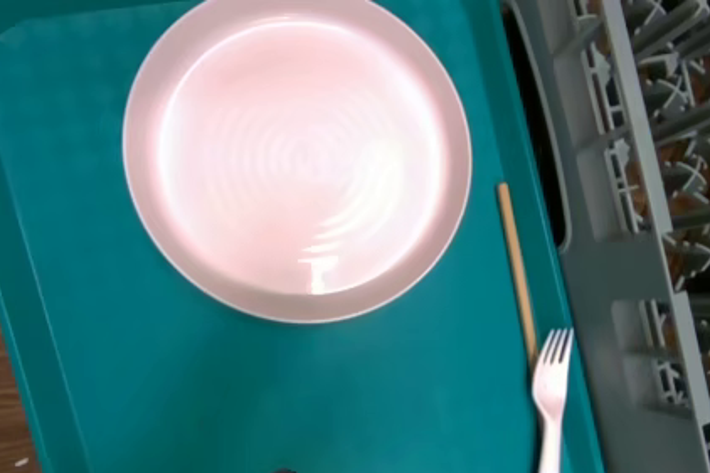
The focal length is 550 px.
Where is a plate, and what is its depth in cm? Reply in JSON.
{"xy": [296, 142], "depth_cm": 31.2}
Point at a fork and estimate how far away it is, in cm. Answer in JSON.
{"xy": [551, 364], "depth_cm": 33.7}
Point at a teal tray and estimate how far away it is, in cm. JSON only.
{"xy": [189, 396], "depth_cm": 30.4}
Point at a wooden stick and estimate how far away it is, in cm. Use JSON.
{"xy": [503, 186], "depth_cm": 34.0}
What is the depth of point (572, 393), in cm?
34.4
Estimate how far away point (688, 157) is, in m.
0.348
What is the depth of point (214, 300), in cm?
30.6
